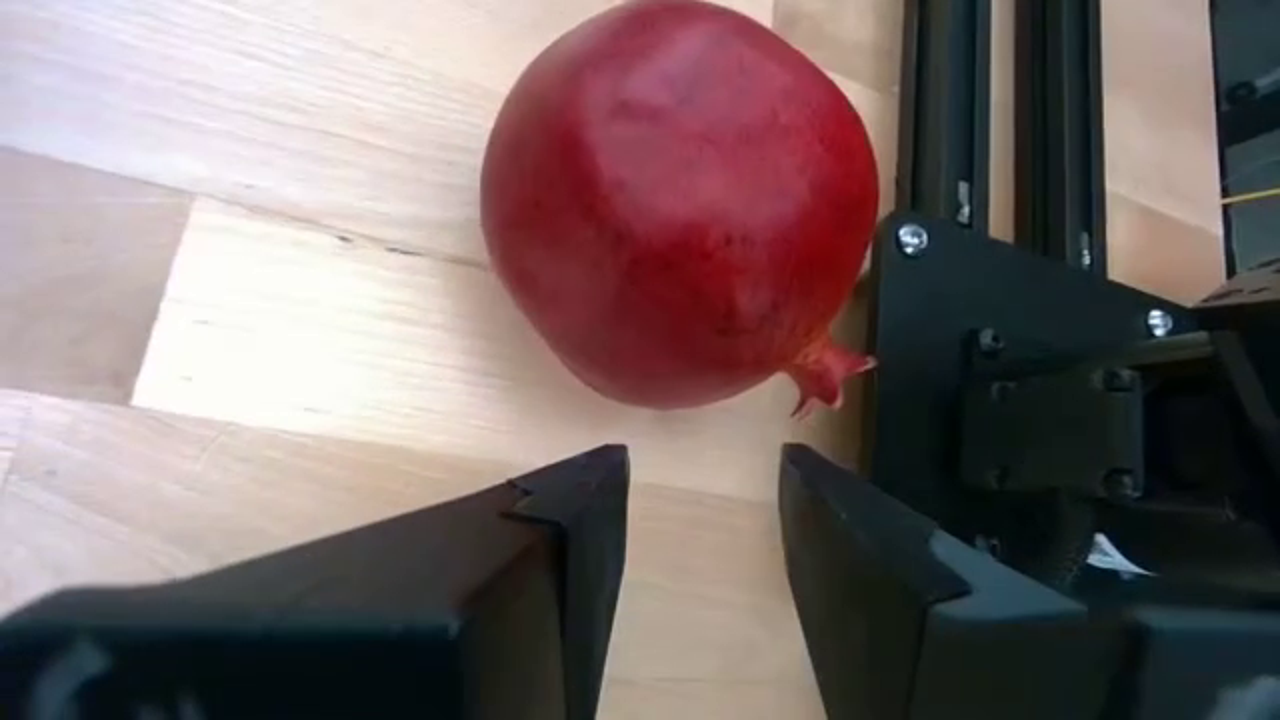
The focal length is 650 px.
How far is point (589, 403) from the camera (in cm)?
16.5
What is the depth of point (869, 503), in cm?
8.0
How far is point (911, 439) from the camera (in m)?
0.175
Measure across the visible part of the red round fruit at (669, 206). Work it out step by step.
Real size ≈ 7.5 cm
Endpoints: (480, 204), (876, 209)
Size in the image = √((876 − 480)² + (209 − 204)²) = 396 px
